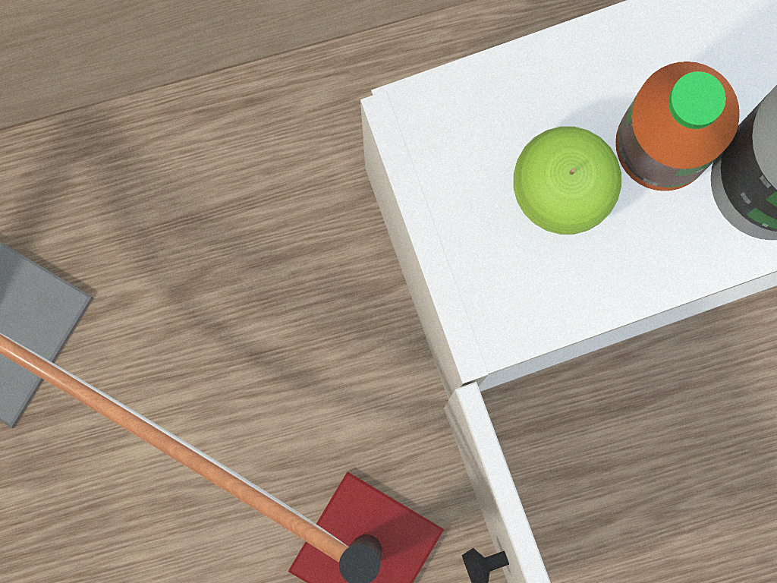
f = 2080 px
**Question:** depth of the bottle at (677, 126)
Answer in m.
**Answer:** 1.17

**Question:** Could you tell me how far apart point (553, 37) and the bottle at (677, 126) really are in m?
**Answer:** 0.16

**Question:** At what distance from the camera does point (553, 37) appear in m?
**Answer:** 1.31

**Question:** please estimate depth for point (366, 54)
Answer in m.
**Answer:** 1.58

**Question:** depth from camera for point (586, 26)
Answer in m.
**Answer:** 1.31

